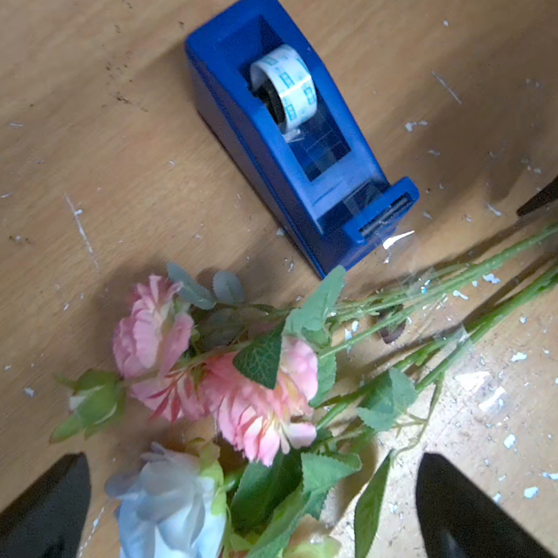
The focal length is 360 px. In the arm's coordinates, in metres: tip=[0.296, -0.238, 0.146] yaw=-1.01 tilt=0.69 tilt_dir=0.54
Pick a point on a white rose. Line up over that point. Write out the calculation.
White rose: pixel (170, 528)
Spot straight below the gripper: (241, 421)
Error right in the image ≈ -0.031 m
Error up in the image ≈ -0.042 m
Image right, in the arm's axes = (cos(yaw), sin(yaw)) = (cos(-1.01), sin(-1.01)) = (0.532, -0.847)
Image up, in the arm's axes = (-sin(yaw), cos(yaw)) = (0.847, 0.532)
Move = error right · image right + error up · image up = -0.031 · (0.532, -0.847) + (-0.042) · (0.847, 0.532) = (-0.052, 0.004) m
Target = tip + move = (0.296, -0.238) + (-0.052, 0.004) = (0.244, -0.234) m
Distance to move = √((-0.052)² + 0.004²) = 0.052 m
Lined up already (within 0.02 m)? 0.052 ≥ 0.02, so no
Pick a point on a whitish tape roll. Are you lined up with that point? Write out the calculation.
Whitish tape roll: pixel (282, 76)
Spot straight below the gripper: (241, 421)
Error right in the image ≈ 0.022 m
Error up in the image ≈ 0.157 m
Image right, in the arm's axes = (cos(yaw), sin(yaw)) = (cos(-1.01), sin(-1.01)) = (0.532, -0.847)
Image up, in the arm's axes = (-sin(yaw), cos(yaw)) = (0.847, 0.532)
Move = error right · image right + error up · image up = 0.022 · (0.532, -0.847) + 0.157 · (0.847, 0.532) = (0.145, 0.065) m
Target = tip + move = (0.296, -0.238) + (0.145, 0.065) = (0.441, -0.173) m
Distance to move = √(0.145² + 0.065²) = 0.159 m
Lined up (within 0.02 m)? 0.159 ≥ 0.02, so no
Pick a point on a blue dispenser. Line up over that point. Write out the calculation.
Blue dispenser: pixel (321, 184)
Spot straight below the gripper: (241, 421)
Error right in the image ≈ 0.045 m
Error up in the image ≈ 0.112 m
Image right, in the arm's axes = (cos(yaw), sin(yaw)) = (cos(-1.01), sin(-1.01)) = (0.532, -0.847)
Image up, in the arm's axes = (-sin(yaw), cos(yaw)) = (0.847, 0.532)
Move = error right · image right + error up · image up = 0.045 · (0.532, -0.847) + 0.112 · (0.847, 0.532) = (0.119, 0.021) m
Target = tip + move = (0.296, -0.238) + (0.119, 0.021) = (0.415, -0.217) m
Distance to move = √(0.119² + 0.021²) = 0.121 m
Lined up already (within 0.02 m)? 0.121 ≥ 0.02, so no
